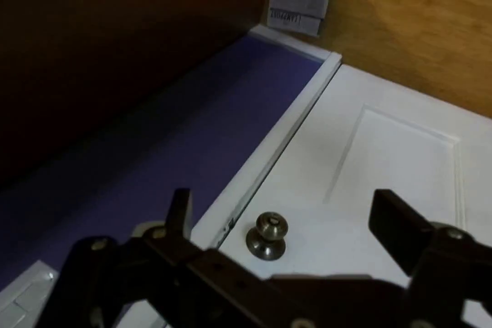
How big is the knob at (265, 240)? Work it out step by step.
Actual size ~ 8.1 cm
Edge pixels: (263, 259), (269, 212)
Size in pixels = sqrt((269 - 263)**2 + (259 - 212)**2) = 47 px
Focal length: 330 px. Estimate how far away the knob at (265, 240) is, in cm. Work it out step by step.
Depth = focal length * actual size / size in pixels = 330 * 8.1 / 47 = 56.9 cm
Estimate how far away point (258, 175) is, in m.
0.670
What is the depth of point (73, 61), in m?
0.564
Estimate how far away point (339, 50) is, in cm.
113.9
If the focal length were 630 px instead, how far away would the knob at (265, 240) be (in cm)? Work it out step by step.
Depth = focal length * actual size / size in pixels = 630 * 8.1 / 47 = 108.6 cm
